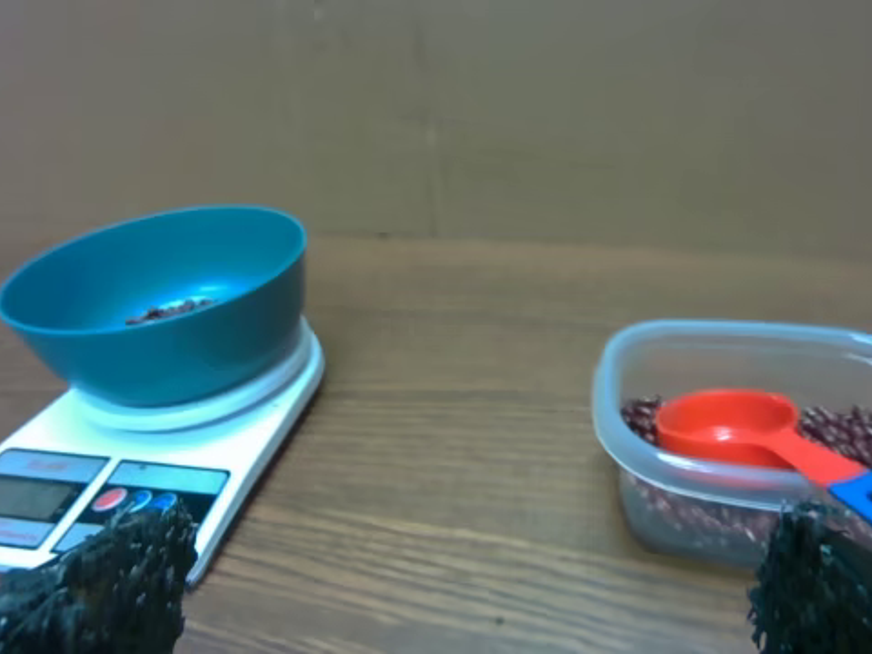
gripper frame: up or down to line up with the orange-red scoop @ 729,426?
down
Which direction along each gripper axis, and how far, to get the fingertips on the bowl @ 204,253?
left: 20.5 cm, down: 5.9 cm and forward: 33.6 cm
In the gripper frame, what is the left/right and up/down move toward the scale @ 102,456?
left: 21.2 cm and down: 13.0 cm
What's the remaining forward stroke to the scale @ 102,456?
about 19.1 cm
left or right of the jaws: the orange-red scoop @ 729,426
right
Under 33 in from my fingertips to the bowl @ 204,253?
yes
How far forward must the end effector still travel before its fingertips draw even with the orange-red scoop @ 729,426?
about 18.3 cm
